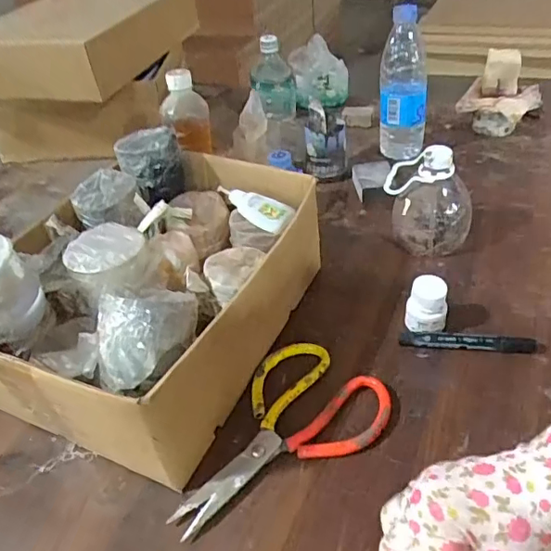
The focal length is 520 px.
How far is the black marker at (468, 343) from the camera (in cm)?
52.1
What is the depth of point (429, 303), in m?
0.518
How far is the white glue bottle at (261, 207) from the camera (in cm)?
57.1
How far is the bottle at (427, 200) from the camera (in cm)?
63.0
